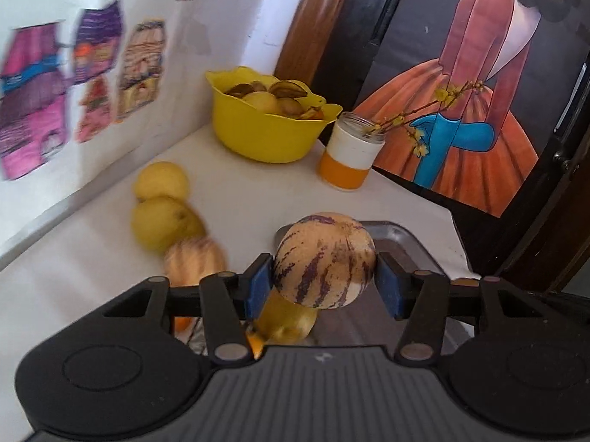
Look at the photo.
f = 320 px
- With focus locked on the orange-and-white jar, does the striped melon sit in front of the focus or behind the focus?
- In front of the focus
- To set a sponge in the same half of the image as the part of the metal tray seen at x=400, y=236, should the robot put it in the right or left half?
- Right
- Compared with the orange-and-white jar, does the striped melon have more room between it and the photo's top edge?
- Yes
- A shout from the camera bounces off each object. Which of the orange-and-white jar or the striped melon sends its echo back slower?
- The orange-and-white jar
